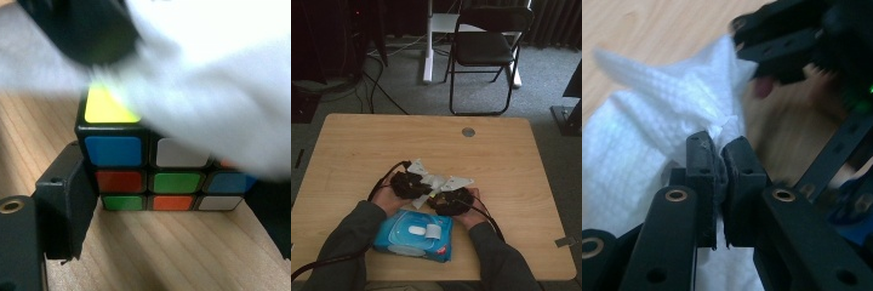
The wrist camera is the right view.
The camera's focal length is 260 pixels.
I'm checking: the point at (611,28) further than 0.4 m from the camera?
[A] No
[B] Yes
A
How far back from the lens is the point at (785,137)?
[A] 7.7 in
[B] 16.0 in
A
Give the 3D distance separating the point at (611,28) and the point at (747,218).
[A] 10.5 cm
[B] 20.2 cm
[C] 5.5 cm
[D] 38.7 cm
B
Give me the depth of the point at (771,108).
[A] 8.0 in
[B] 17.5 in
A
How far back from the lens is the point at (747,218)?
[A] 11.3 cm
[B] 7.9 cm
B
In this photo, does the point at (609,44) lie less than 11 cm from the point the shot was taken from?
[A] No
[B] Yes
A
